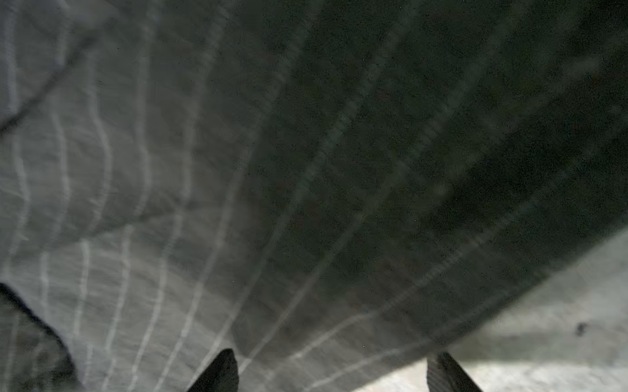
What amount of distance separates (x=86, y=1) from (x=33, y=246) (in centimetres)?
7.7

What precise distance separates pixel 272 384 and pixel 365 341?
47 mm

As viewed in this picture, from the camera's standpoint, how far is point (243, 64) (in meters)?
0.062

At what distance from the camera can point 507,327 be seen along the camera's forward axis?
3.22 inches

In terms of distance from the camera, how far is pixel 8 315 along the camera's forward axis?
12.8 centimetres

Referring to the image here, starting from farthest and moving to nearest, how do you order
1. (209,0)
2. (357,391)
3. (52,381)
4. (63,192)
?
(52,381) → (357,391) → (63,192) → (209,0)

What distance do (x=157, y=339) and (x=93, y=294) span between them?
0.028 metres

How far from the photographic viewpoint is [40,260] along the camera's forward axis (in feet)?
0.343

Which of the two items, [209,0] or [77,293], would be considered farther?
[77,293]

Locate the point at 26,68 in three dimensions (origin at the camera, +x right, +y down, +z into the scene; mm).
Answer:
(-67, -28, 74)

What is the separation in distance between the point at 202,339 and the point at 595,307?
0.123 meters

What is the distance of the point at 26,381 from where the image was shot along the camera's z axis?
0.482ft

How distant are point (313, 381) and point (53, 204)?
0.100 metres

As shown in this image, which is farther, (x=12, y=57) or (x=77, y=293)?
(x=77, y=293)

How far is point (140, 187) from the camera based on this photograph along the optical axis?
8.2 centimetres

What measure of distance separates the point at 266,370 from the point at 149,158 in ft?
0.280

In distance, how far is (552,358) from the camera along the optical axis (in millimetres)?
82

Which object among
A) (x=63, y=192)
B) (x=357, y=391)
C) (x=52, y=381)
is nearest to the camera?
(x=63, y=192)

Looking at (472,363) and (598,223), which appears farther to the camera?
(472,363)

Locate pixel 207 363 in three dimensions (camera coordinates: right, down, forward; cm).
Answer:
(-4.2, 6.2, 12.4)

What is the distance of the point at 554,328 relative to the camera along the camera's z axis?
3.07 inches

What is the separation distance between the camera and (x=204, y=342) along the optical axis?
0.118 m

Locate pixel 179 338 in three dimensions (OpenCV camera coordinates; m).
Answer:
(-0.051, 0.051, 0.119)
